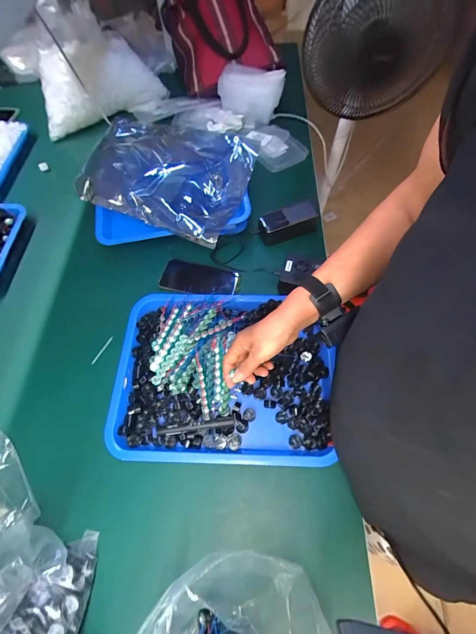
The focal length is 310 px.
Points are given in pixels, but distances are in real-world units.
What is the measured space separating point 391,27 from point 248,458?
0.852 m

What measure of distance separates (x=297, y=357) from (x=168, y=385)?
23.6 centimetres

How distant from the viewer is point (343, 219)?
5.470ft

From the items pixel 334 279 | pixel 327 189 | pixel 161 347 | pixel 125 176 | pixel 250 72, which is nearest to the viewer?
pixel 334 279

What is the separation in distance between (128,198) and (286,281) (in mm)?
395

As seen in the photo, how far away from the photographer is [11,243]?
27.02 inches

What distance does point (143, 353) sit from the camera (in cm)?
57.3

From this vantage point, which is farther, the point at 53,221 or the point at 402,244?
the point at 53,221

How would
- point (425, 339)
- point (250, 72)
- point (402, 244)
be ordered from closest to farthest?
1. point (425, 339)
2. point (402, 244)
3. point (250, 72)

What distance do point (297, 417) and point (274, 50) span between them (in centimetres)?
97.1

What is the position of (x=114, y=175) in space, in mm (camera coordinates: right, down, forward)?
(-275, -315, 686)

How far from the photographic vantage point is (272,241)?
0.690 m

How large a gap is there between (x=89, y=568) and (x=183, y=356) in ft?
1.052

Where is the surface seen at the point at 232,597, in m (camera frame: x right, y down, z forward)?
(-0.006, 0.337, 0.370)

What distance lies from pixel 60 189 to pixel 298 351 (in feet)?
2.383

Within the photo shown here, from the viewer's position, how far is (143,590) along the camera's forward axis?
1.524ft

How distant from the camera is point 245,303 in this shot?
0.602 metres

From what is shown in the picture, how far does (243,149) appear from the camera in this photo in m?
0.665

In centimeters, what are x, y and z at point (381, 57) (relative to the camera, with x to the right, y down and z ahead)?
(30.3, -54.8, 65.0)

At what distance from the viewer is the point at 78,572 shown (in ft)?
1.363

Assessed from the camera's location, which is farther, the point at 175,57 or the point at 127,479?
the point at 175,57

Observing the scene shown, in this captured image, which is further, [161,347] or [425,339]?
[161,347]

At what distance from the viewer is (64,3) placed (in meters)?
0.677
